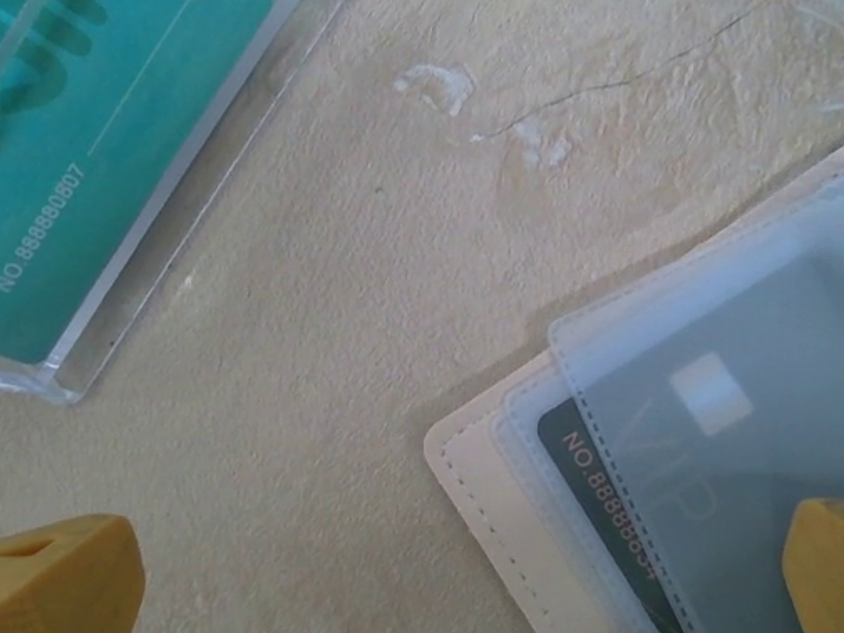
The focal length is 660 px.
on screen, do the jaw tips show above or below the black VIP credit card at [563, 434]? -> Below
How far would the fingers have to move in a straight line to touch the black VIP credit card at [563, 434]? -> Around 2.6cm
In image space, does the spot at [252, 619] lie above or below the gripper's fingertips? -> Below
